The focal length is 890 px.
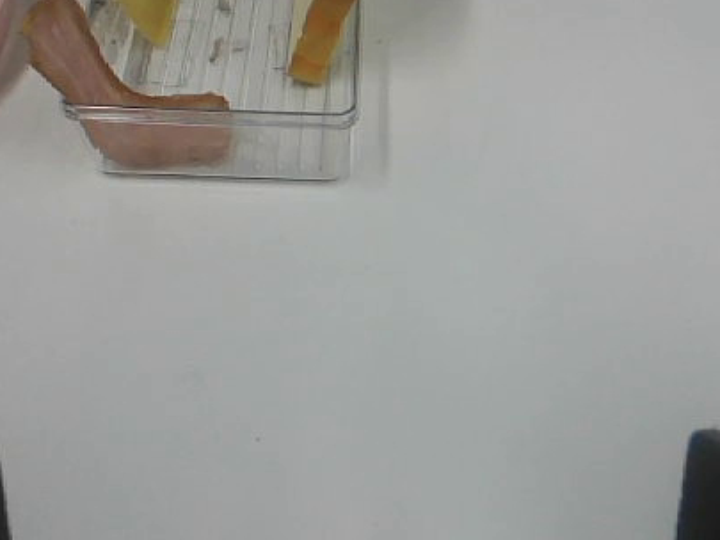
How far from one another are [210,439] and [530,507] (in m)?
0.126

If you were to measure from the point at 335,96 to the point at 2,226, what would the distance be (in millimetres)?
175

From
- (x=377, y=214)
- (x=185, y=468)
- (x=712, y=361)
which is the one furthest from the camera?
(x=377, y=214)

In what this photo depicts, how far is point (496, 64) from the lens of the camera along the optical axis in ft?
1.582

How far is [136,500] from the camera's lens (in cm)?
33.5

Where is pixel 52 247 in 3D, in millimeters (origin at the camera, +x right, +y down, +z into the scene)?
(-140, -10, 401)

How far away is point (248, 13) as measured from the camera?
0.499 metres

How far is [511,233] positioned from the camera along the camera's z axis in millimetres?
416

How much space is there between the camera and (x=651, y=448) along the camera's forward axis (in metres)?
0.355

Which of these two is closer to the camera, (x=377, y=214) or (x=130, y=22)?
(x=377, y=214)

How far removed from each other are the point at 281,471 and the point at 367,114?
19.8 centimetres

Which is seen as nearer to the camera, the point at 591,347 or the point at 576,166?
the point at 591,347

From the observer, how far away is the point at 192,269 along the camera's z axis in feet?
1.304

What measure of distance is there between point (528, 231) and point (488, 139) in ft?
0.198

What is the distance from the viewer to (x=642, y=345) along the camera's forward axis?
15.07 inches

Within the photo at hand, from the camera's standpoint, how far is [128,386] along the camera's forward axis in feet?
1.187

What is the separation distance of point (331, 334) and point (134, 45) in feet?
0.655

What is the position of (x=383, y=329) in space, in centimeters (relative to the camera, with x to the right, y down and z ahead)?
(1.0, 2.6, 38.3)

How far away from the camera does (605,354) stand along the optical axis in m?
0.379

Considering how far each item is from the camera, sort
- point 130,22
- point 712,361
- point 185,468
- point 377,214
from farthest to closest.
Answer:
point 130,22 → point 377,214 → point 712,361 → point 185,468

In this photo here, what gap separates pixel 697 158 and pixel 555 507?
0.664 ft

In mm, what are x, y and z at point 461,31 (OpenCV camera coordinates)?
(56, -133, 498)
